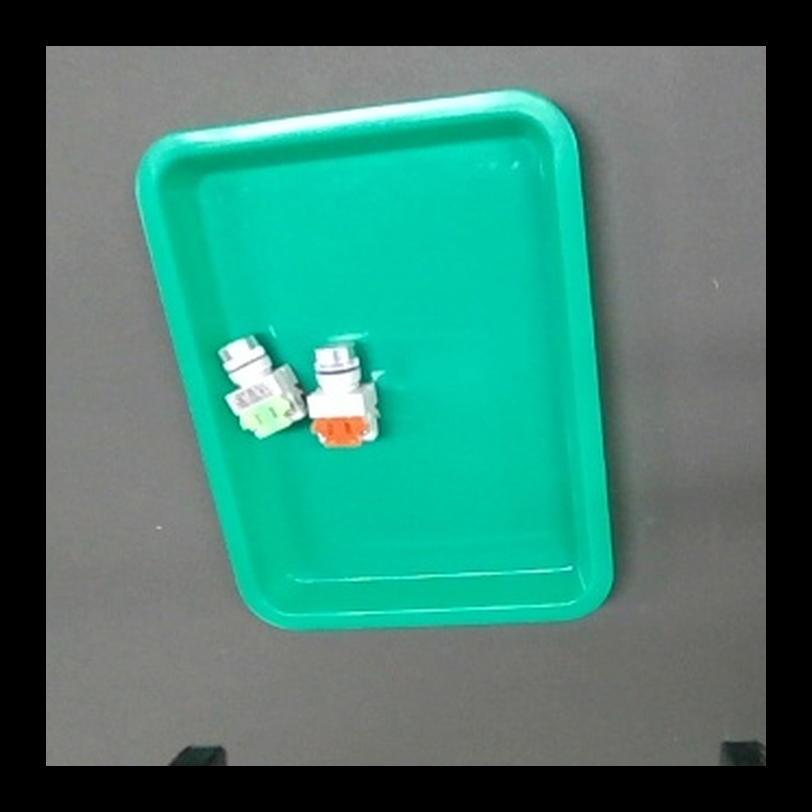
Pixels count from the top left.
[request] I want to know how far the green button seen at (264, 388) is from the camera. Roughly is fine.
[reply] 54 cm
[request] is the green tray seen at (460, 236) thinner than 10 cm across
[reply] No
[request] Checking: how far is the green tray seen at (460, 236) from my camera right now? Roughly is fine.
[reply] 51 cm
